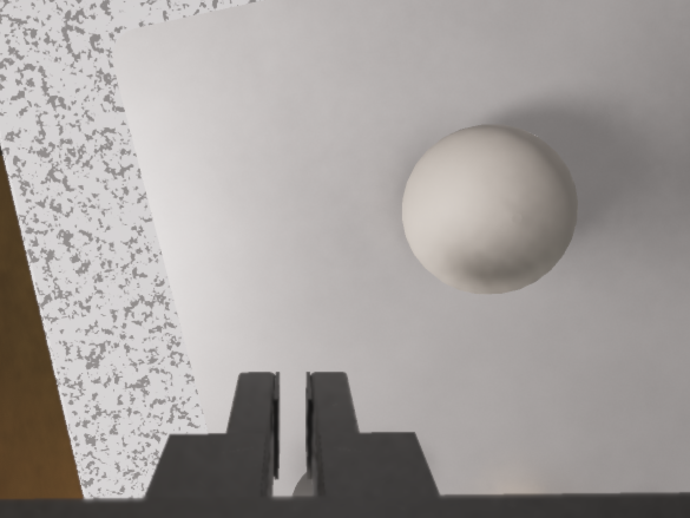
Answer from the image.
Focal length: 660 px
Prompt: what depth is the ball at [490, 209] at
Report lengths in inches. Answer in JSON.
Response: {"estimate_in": 9.1}

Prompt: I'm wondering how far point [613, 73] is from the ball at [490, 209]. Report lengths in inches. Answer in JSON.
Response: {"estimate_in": 4.4}

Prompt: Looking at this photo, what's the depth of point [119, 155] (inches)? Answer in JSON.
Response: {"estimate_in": 11.0}

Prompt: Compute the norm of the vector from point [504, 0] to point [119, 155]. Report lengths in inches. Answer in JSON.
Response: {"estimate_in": 7.0}

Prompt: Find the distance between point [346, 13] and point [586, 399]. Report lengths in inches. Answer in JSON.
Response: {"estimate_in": 8.2}

